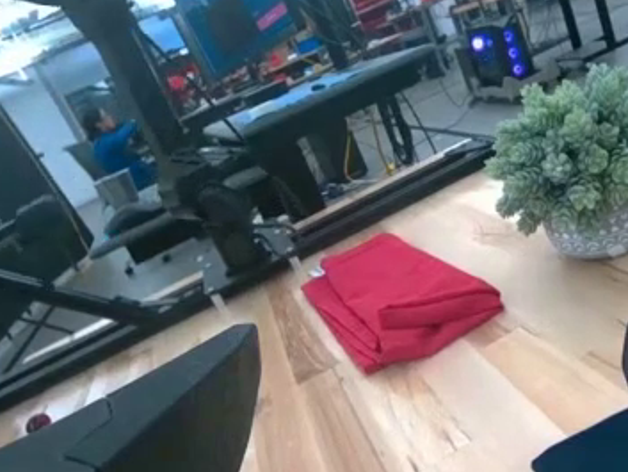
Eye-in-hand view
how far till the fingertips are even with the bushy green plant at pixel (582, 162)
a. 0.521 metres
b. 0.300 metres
b
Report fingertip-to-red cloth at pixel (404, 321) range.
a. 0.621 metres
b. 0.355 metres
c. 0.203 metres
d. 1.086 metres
b
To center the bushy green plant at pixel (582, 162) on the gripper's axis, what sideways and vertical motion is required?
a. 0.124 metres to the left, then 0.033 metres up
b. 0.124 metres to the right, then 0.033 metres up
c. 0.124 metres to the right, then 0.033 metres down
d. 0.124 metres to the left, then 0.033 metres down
c
